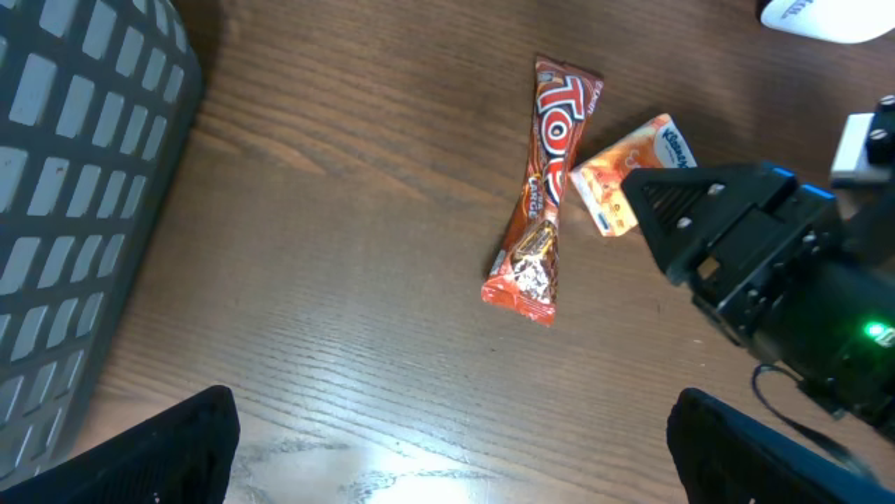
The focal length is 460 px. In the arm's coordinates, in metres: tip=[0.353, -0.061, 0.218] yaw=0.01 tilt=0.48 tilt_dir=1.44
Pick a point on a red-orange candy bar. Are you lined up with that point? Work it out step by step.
Red-orange candy bar: at (543, 189)
Going straight down, the gripper lands at: (426, 305)
Gap right in the picture ≈ 0.078 m
Gap up in the picture ≈ 0.080 m
Picture right, in the arm's axes = (cos(yaw), sin(yaw)) = (cos(0.01), sin(0.01)) = (1.000, 0.010)
Picture up, in the arm's axes = (-sin(yaw), cos(yaw)) = (-0.010, 1.000)
Move = gap right · picture right + gap up · picture up = 0.078 · (1.000, 0.010) + 0.080 · (-0.010, 1.000) = (0.077, 0.081) m
Goal = tip + move = (0.353, -0.061) + (0.077, 0.081) = (0.430, 0.020) m
Distance to move = √(0.077² + 0.081²) = 0.112 m
Lined up (within 0.02 m)? 0.112 ≥ 0.02, so no
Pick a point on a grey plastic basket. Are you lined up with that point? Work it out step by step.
Grey plastic basket: at (70, 210)
Going straight down, the gripper lands at: (426, 305)
Gap right in the picture ≈ -0.171 m
Gap up in the picture ≈ 0.054 m
Picture right, in the arm's axes = (cos(yaw), sin(yaw)) = (cos(0.01), sin(0.01)) = (1.000, 0.010)
Picture up, in the arm's axes = (-sin(yaw), cos(yaw)) = (-0.010, 1.000)
Move = gap right · picture right + gap up · picture up = -0.171 · (1.000, 0.010) + 0.054 · (-0.010, 1.000) = (-0.172, 0.052) m
Goal = tip + move = (0.353, -0.061) + (-0.172, 0.052) = (0.181, -0.009) m
Distance to move = √((-0.172)² + 0.052²) = 0.180 m
Lined up (within 0.02 m)? 0.180 ≥ 0.02, so no
